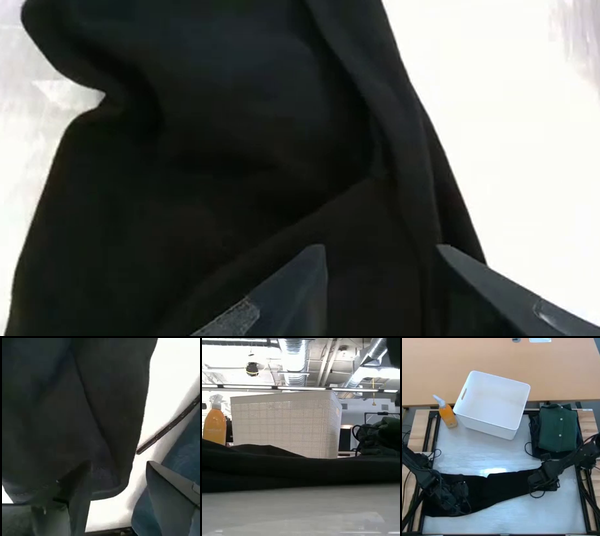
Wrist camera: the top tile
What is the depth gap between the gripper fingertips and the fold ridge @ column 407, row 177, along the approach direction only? 0.087 m
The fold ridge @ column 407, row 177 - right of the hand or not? yes
